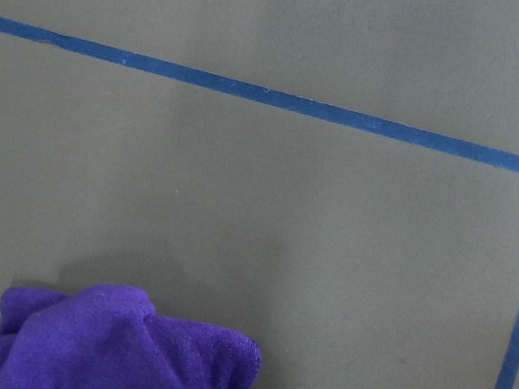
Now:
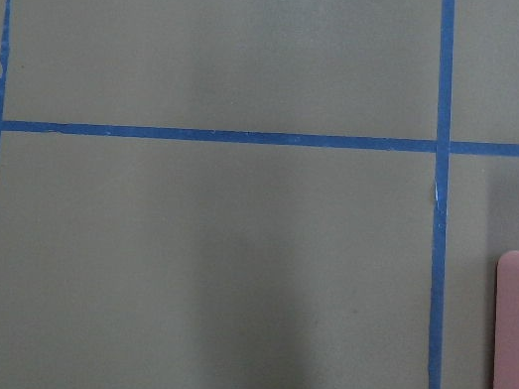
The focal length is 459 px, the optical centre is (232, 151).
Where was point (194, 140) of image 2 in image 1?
[238, 96]
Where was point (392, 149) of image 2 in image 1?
[501, 165]
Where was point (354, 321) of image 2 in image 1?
[398, 372]
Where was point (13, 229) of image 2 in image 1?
out of view
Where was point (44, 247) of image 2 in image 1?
[10, 194]
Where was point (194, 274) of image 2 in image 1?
[202, 270]
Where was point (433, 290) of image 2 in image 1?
[507, 355]
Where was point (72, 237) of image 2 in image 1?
[51, 189]
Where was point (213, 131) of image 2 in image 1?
[266, 90]
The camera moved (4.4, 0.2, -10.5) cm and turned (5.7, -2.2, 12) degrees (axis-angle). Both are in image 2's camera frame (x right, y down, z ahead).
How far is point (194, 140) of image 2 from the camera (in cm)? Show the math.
Match in image 1: (238, 96)
Lens distortion: small
With the camera's turn undone = (238, 96) rotated by (-5.7, 2.2, -12) degrees = (249, 140)
Disparity in x = 249 - 194 = 55 px
Pixels from centre = 249 - 232 = 17 px
Depth = (focal length × move right - pixels from centre × move ahead) / disparity = (459 × 4.4 - 17 × (-10.5)) / 55 = (2019.6 - (-178.5)) / 55 = 2198.1 / 55 = 40.0 cm
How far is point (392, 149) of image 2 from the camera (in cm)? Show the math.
Match in image 1: (501, 165)
Lens distortion: small
With the camera's turn undone = (501, 165) rotated by (-5.7, 2.2, -12) degrees = (527, 152)
Disparity in x = 527 - 392 = 135 px
Pixels from centre = 527 - 232 = 295 px
Depth = (focal length × move right - pixels from centre × move ahead) / disparity = (459 × 4.4 - 295 × (-10.5)) / 135 = (2019.6 - (-3097.5)) / 135 = 5117.1 / 135 = 37.9 cm
